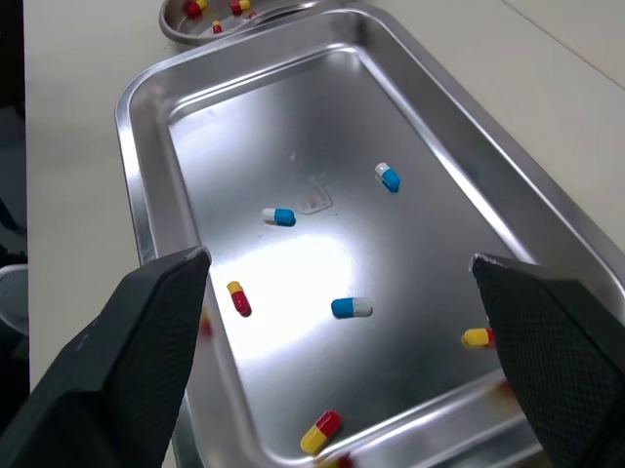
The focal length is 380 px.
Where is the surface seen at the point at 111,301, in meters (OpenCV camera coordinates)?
(-0.036, 0.012, 0.068)

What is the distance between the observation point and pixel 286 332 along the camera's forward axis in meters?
0.197

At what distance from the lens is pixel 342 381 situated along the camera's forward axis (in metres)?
0.184

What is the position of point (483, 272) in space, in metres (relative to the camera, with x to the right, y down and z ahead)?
(0.044, 0.010, 0.098)

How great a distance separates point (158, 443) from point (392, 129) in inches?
9.39

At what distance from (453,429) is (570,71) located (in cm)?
26.3

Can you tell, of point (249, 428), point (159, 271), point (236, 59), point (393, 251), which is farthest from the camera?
point (236, 59)

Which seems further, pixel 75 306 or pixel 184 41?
pixel 184 41

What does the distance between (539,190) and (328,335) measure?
130mm

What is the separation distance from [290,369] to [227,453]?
0.152 ft

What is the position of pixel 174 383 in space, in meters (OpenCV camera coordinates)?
(-0.027, 0.029, 0.075)

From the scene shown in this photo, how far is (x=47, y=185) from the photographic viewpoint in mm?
273

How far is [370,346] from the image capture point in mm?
190

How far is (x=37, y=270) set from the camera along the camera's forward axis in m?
0.238

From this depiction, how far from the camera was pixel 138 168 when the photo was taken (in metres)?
0.232

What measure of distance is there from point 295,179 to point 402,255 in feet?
0.283

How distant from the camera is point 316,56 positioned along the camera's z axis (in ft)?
0.992

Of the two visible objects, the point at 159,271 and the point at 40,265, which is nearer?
the point at 159,271

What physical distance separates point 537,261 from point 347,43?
21.7 centimetres

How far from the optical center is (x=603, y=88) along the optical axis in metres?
0.262

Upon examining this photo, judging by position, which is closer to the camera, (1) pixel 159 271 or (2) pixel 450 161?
(1) pixel 159 271

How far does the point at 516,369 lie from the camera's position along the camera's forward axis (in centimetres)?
8.2

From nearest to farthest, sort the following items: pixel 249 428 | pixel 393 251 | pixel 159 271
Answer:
1. pixel 159 271
2. pixel 249 428
3. pixel 393 251
